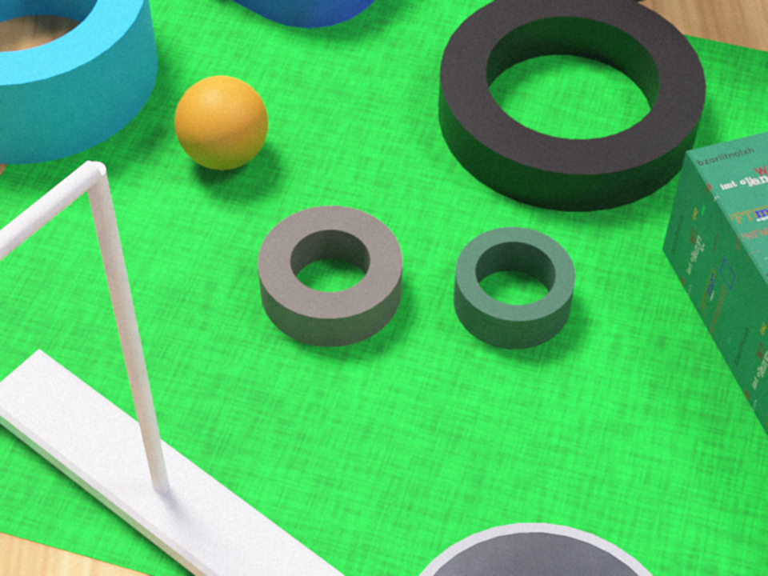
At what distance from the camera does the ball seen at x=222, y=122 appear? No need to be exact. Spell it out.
Sixty-three centimetres
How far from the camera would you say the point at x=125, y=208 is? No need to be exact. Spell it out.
Sixty-four centimetres
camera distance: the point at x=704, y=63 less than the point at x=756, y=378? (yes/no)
No
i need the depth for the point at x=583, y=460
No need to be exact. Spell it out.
Fifty-seven centimetres
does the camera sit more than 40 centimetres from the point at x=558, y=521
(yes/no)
Yes
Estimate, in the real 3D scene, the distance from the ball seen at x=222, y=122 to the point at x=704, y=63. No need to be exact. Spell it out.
Twenty-three centimetres
